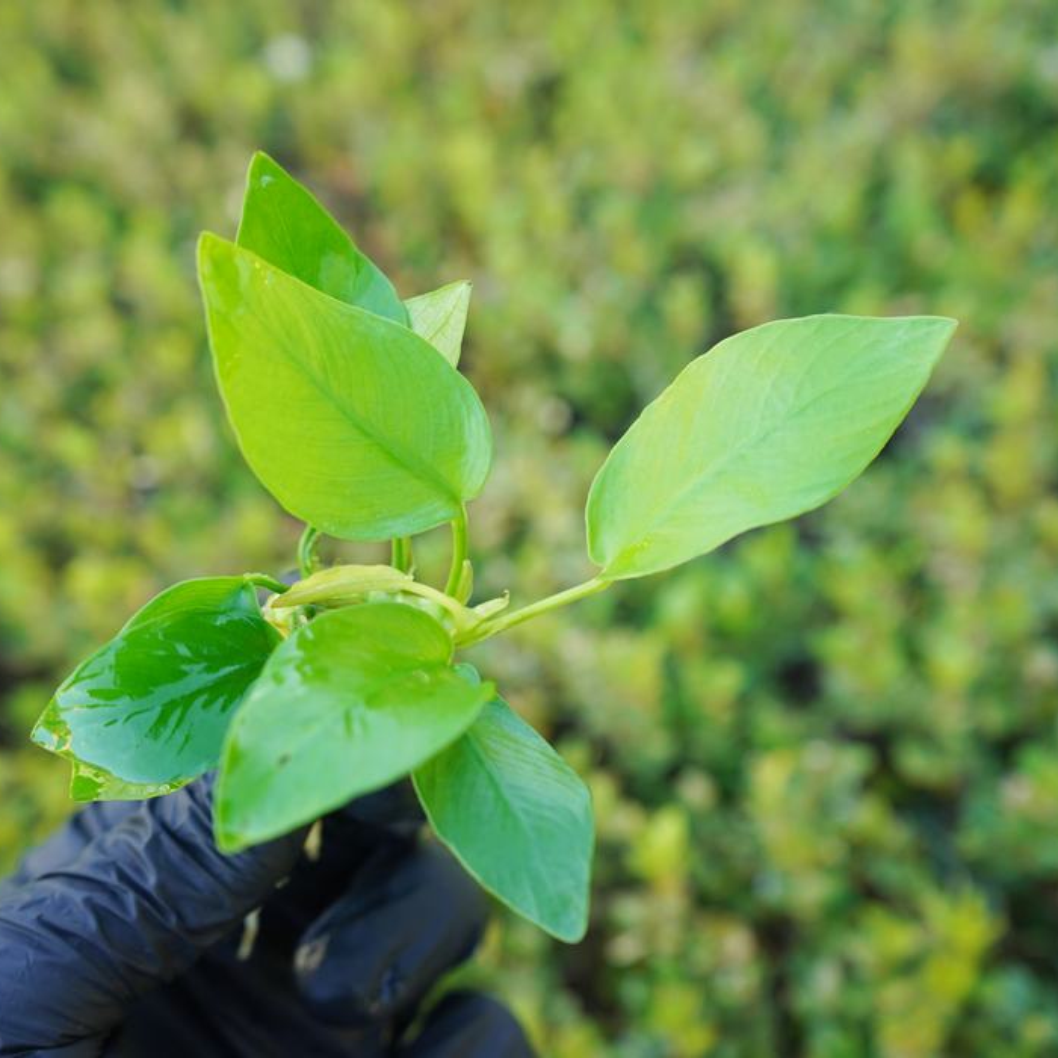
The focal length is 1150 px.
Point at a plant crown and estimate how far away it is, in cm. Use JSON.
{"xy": [401, 478], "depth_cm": 13.2}
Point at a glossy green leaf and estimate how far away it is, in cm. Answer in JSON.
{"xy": [757, 434], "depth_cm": 12.2}
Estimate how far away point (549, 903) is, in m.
0.113
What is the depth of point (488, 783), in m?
0.123
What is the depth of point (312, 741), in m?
0.106
